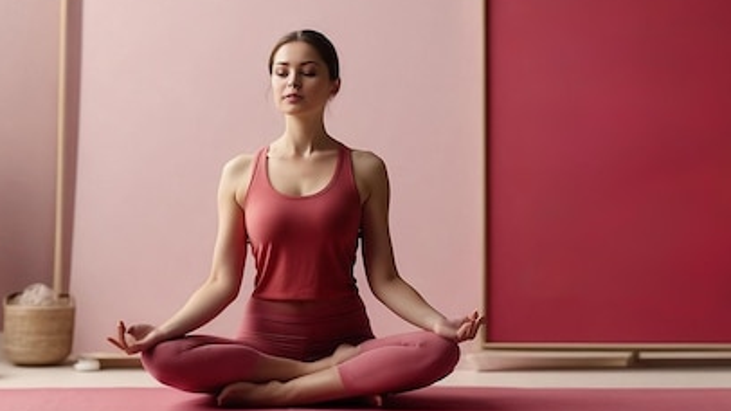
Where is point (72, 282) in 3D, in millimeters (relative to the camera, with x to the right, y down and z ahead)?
(-977, 255, 4120)

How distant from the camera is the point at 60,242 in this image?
411cm

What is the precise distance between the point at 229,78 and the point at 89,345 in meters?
1.00

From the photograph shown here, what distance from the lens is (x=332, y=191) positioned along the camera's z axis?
309 cm

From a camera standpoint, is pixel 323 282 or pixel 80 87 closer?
pixel 323 282

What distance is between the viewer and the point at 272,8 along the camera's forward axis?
13.6ft

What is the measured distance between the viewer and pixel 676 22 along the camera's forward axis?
13.3 ft

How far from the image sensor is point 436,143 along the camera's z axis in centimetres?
412

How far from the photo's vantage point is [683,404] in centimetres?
307

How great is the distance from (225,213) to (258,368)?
445mm

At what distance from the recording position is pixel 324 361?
119 inches

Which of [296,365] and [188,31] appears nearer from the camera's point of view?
[296,365]

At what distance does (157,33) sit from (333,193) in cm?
134

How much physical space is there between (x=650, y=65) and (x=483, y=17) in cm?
58

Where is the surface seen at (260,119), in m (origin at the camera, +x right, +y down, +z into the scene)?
(-0.35, -0.29, 4.13)

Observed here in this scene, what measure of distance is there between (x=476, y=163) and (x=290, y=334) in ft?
4.20

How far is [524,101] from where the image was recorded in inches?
160

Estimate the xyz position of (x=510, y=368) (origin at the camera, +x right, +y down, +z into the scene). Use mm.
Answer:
(473, 531, 4019)

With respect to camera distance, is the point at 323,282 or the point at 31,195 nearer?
the point at 323,282

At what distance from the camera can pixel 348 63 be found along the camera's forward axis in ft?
13.6

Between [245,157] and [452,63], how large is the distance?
1.14m
